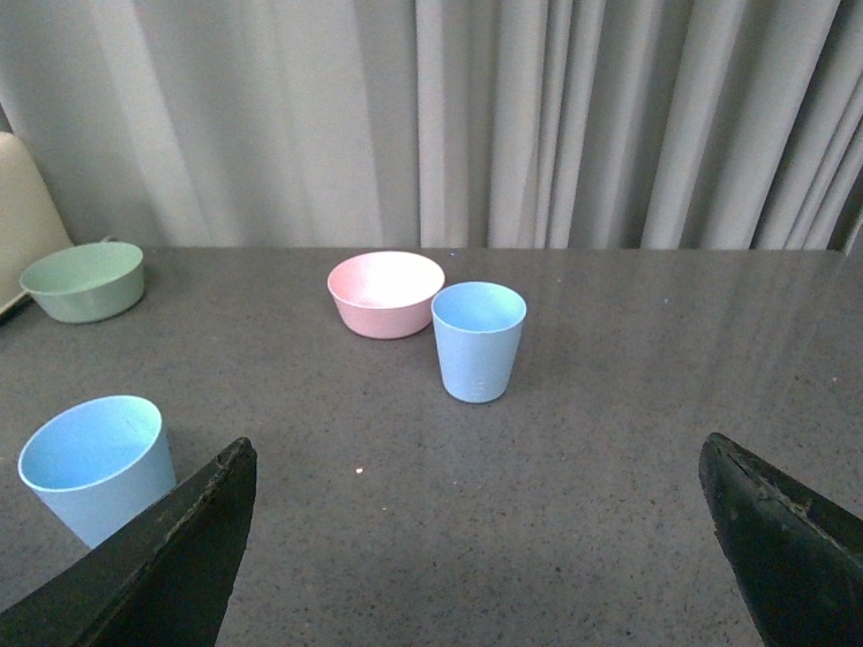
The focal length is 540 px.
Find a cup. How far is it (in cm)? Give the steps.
Location: (478, 316)
Edge pixels: (456, 397), (485, 284)
Size in the image = √((485 − 456)² + (397 − 284)²) = 117 px
Physical size ≈ 10.2 cm
Distance = focal length × physical size / size in the image = 540 × 10.2 / 117 = 47.1 cm
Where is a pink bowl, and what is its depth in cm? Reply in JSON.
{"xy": [382, 290], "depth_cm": 61.1}
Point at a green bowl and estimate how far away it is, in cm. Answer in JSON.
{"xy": [109, 290], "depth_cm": 57.2}
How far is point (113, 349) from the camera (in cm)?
53.2
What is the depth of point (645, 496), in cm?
38.1
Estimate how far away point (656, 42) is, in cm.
58.9
